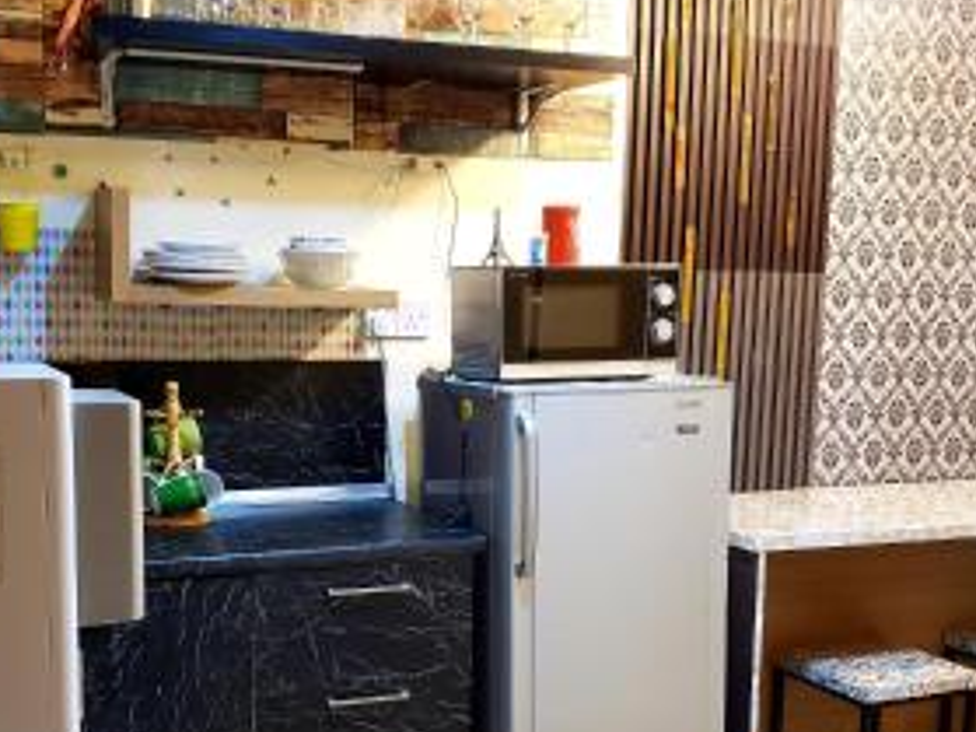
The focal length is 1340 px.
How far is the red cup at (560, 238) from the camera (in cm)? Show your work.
Endpoints: (560, 203), (560, 266)
Actual span ≈ 16.1 cm
Span in pixels = 266 − 203 = 63 px
Depth = focal length × actual span / span in pixels = 1340 × 16.1 / 63 = 342.4 cm
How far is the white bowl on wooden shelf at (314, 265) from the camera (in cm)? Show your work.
Endpoints: (281, 260), (356, 260)
Actual span ≈ 18.4 cm
Span in pixels = 356 − 281 = 75 px
Depth = focal length × actual span / span in pixels = 1340 × 18.4 / 75 = 328.7 cm
